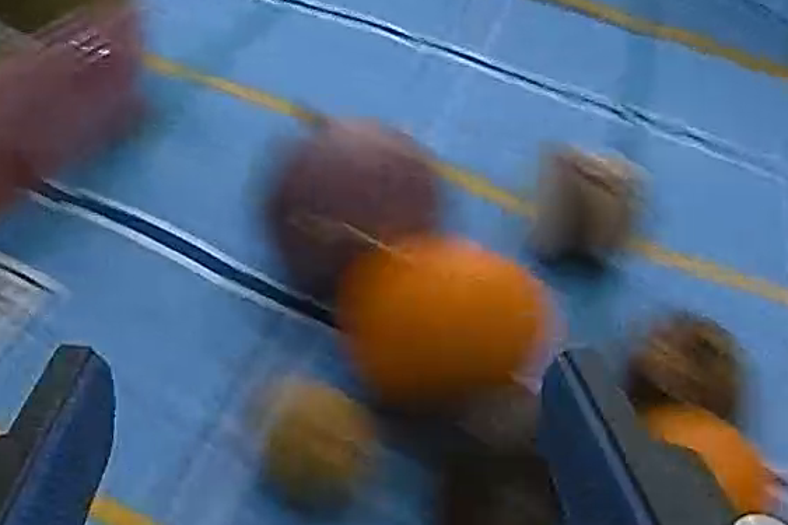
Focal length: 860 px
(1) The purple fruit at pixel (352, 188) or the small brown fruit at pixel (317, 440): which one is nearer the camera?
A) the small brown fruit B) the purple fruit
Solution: A
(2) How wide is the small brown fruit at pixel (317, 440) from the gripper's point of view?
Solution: 2.5 cm
